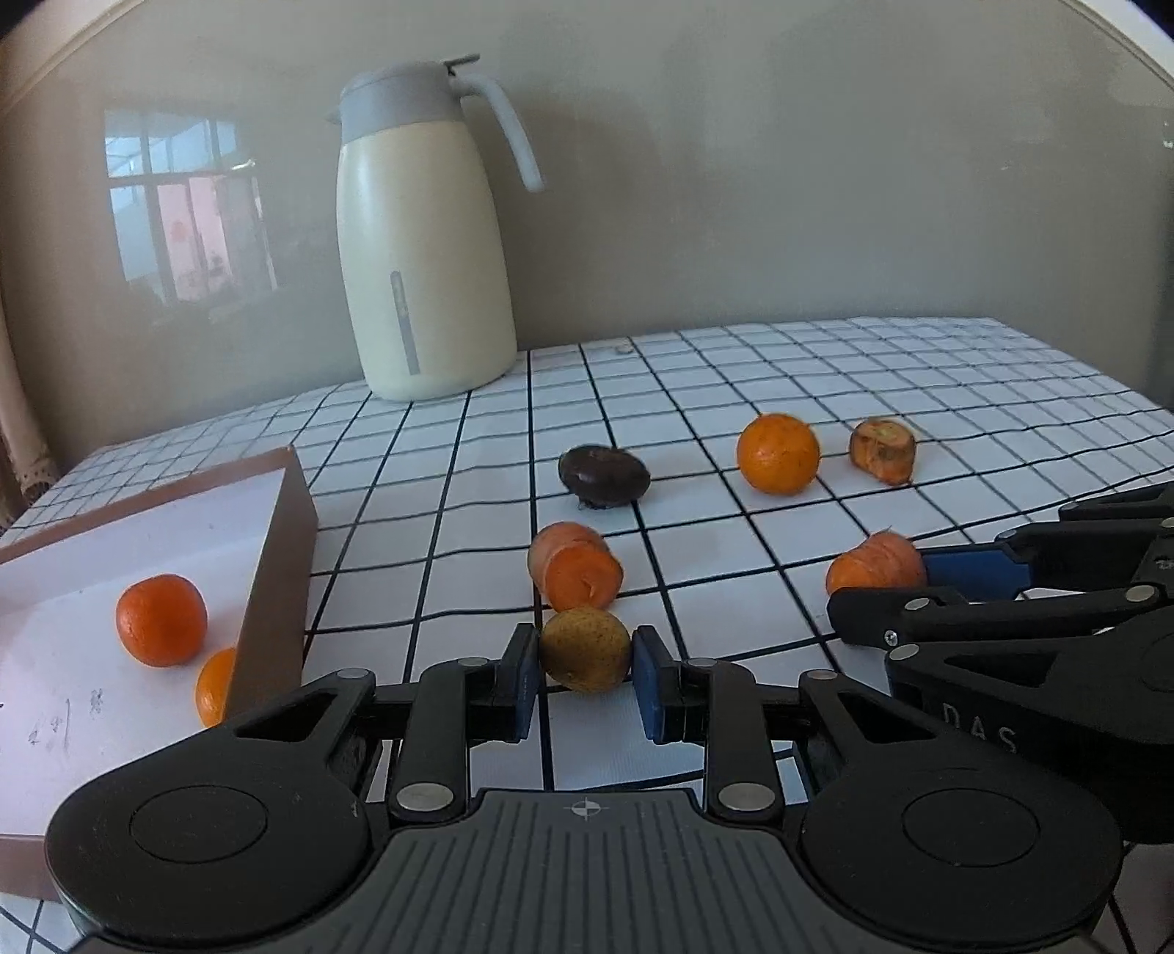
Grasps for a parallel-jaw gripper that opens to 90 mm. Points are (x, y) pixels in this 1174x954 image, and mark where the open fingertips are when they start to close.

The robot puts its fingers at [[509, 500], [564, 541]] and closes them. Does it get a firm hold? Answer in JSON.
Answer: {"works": false, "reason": "misses"}

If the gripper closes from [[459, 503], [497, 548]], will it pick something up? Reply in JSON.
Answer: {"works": false, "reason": "misses"}

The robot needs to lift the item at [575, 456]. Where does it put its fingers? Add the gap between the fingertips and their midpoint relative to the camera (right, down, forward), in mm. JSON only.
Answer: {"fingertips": [[540, 516], [668, 470]], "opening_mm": 68, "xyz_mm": [10, -7, 253]}

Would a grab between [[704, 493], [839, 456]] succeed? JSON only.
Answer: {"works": true}

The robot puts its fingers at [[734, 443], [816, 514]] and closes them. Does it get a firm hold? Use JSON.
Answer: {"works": true}

